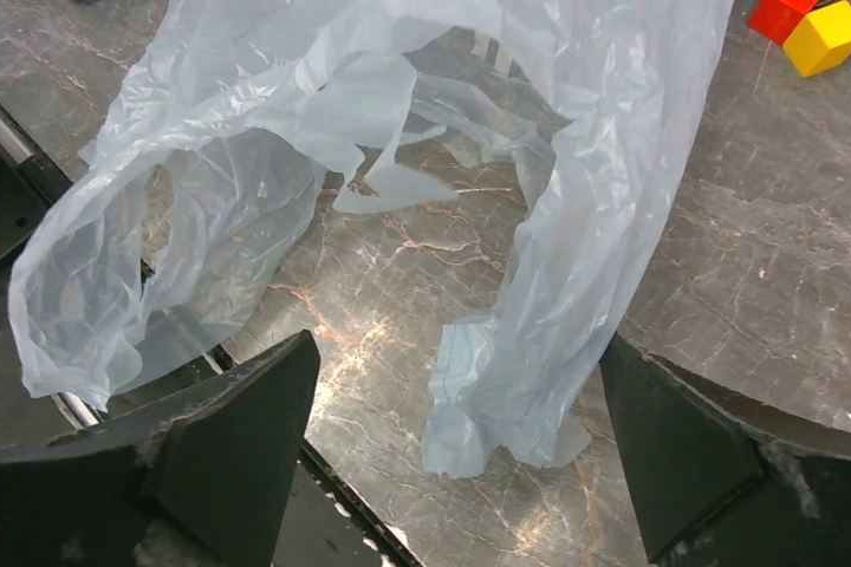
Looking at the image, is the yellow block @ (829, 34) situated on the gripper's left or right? Right.
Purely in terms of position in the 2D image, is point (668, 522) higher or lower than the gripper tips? Lower.
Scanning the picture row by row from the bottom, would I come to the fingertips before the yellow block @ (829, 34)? Yes.
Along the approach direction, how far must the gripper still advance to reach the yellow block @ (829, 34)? ~0.200 meters.
